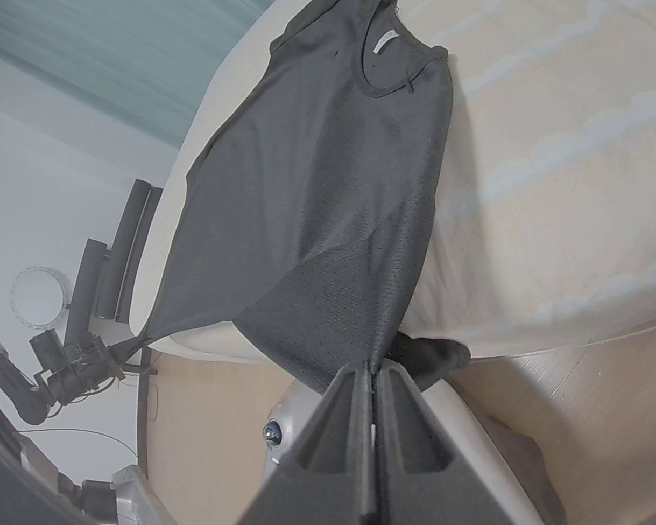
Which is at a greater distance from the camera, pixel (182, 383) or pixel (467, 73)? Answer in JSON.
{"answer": "pixel (182, 383)"}
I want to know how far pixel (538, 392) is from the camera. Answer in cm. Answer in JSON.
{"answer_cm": 37.9}
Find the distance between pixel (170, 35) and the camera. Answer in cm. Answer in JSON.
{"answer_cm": 136.5}
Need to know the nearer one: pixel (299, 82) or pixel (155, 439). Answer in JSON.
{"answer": "pixel (299, 82)"}
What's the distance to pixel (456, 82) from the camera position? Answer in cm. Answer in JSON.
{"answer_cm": 15.4}
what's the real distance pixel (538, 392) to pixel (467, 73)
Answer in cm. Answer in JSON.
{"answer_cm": 49.9}
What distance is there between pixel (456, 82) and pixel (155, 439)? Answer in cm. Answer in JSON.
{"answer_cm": 275.5}
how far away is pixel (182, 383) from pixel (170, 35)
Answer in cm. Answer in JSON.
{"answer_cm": 224.6}
